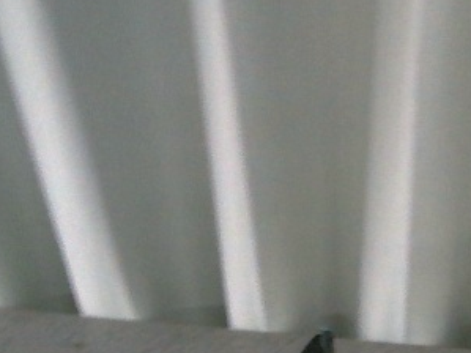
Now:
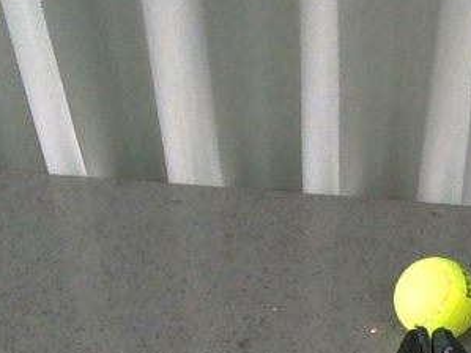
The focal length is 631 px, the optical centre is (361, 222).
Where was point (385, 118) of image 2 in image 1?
[314, 252]
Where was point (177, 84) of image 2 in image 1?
[73, 217]
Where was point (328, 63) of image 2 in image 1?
[240, 201]
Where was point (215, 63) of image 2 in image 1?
[113, 197]
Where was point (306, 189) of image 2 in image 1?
[231, 322]
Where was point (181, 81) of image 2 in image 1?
[77, 214]
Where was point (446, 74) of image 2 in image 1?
[380, 211]
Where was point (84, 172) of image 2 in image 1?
out of view
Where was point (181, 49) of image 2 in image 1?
[72, 183]
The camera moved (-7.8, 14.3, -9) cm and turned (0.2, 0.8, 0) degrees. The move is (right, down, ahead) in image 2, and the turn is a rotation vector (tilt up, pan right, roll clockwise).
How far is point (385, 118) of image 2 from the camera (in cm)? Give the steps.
Match in image 1: (314, 252)
Lens distortion: small
Without the rotation = (314, 252) rotated by (-0.2, -0.8, 0) degrees = (305, 254)
Disparity in y = 254 - 118 = 136 px
Pixels from centre = 254 - 222 = 32 px
Depth = (focal length * move down - pixels from centre * move ahead) / disparity = (631 * 14.3 - 32 * (-9)) / 136 = (9023.3 - (-288)) / 136 = 9311.3 / 136 = 68.5 cm
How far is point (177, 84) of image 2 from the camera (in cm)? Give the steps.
Match in image 1: (73, 217)
Lens distortion: small
Without the rotation = (73, 217) rotated by (-0.2, -0.8, 0) degrees = (62, 219)
Disparity in y = 219 - 84 = 135 px
Pixels from centre = 219 - 222 = -3 px
Depth = (focal length * move down - pixels from centre * move ahead) / disparity = (631 * 14.3 - (-3) * (-9)) / 135 = (9023.3 - 27) / 135 = 8996.3 / 135 = 66.6 cm
